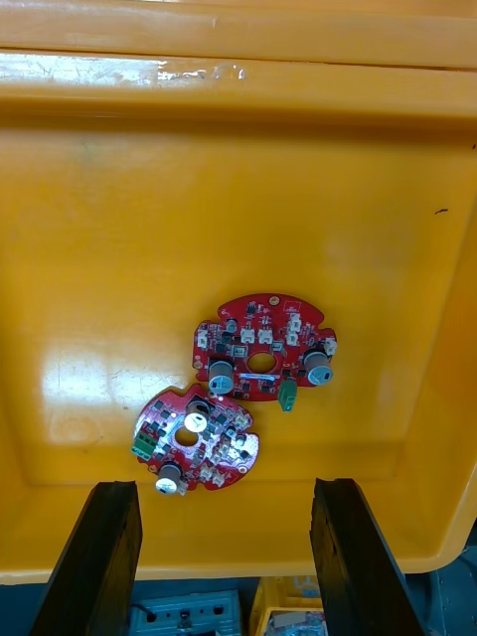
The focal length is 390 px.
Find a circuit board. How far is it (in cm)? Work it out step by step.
Location: (224, 451)
Opposite edges: (140, 414), (249, 468)
Span in the image = √((249 - 140)² + (468 - 414)²) = 122 px
Physical span ≈ 9.2 cm
Depth = focal length · physical span / span in the image = 390 · 9.2 / 122 = 29.4 cm
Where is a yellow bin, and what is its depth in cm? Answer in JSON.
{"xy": [131, 182], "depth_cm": 21.2}
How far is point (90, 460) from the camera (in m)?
0.298
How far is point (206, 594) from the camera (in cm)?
146.3
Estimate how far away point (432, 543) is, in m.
0.266
